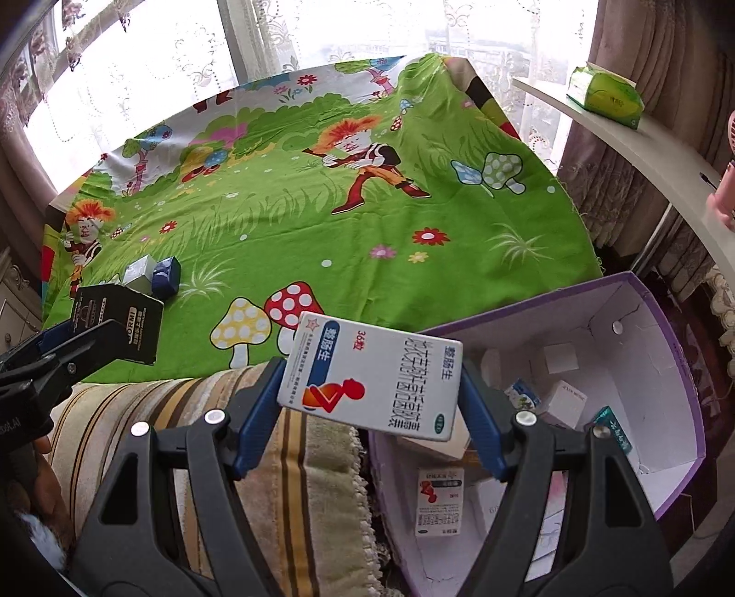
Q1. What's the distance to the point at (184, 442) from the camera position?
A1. Maybe 0.061m.

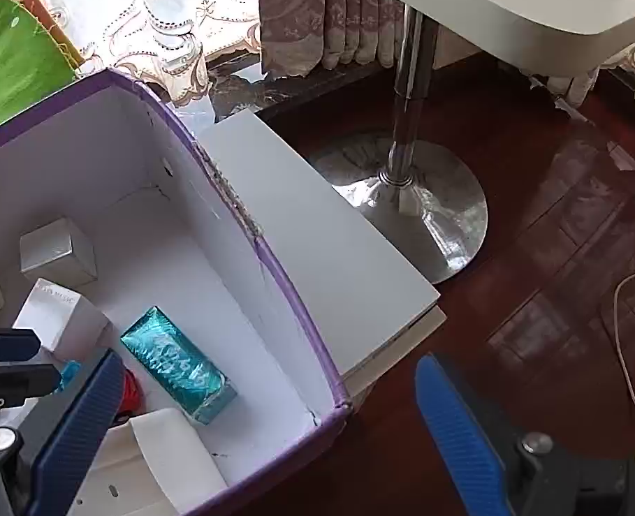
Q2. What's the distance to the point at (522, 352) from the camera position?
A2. Maybe 0.791m.

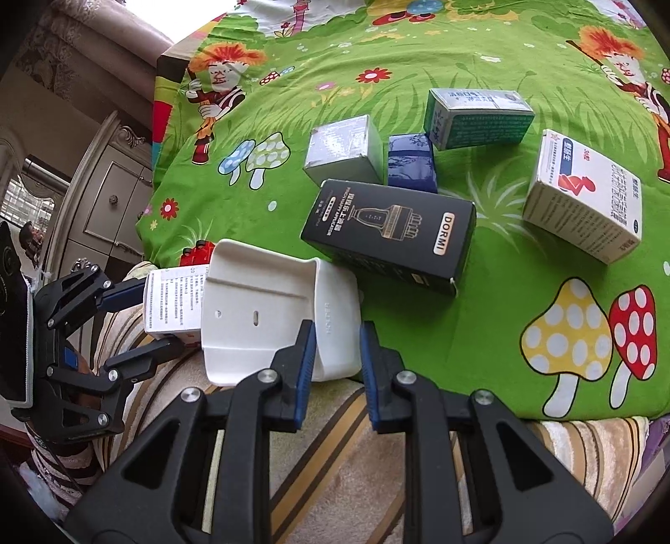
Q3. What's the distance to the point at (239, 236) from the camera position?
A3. Maybe 0.218m.

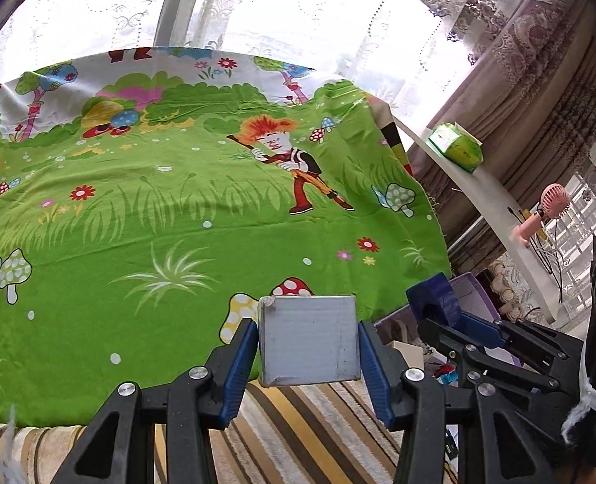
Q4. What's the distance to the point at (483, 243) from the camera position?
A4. Maybe 1.223m.

